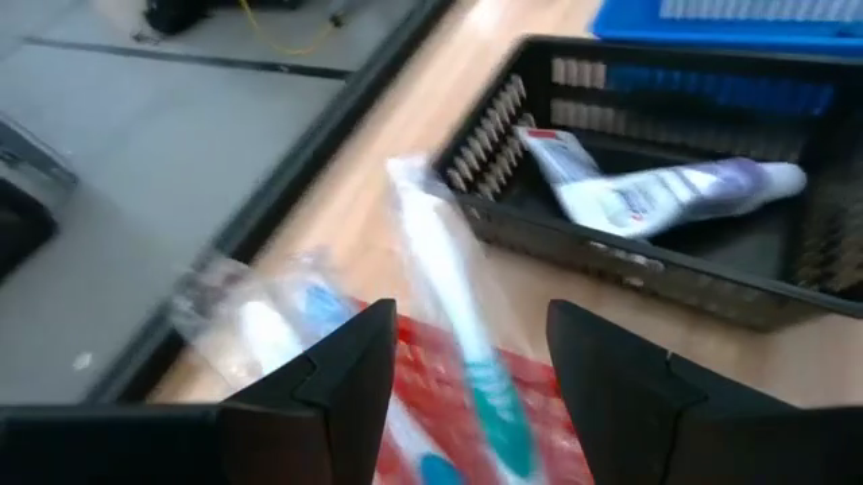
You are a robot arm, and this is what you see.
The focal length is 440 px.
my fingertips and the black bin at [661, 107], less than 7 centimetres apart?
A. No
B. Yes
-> A. No
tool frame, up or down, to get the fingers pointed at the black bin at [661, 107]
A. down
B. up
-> B. up
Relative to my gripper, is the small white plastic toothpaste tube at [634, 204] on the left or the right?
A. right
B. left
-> A. right
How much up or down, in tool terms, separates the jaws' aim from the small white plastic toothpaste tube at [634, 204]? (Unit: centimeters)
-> up by 1.1 centimetres
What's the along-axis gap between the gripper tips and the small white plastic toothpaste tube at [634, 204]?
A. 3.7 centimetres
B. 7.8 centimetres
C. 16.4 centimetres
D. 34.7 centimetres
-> B. 7.8 centimetres
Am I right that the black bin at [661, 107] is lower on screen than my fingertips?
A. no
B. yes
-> A. no
